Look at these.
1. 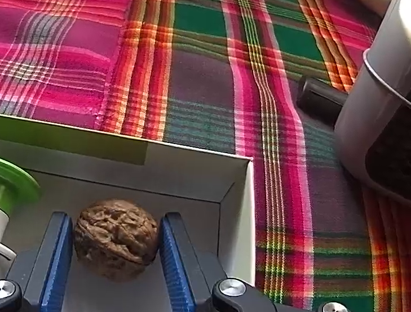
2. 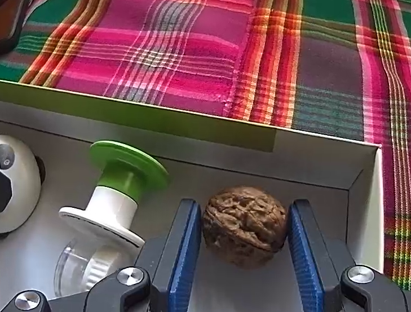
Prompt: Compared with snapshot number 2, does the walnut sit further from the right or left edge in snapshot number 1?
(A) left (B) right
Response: (B) right

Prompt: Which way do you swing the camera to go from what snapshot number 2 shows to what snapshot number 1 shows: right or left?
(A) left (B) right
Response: (B) right

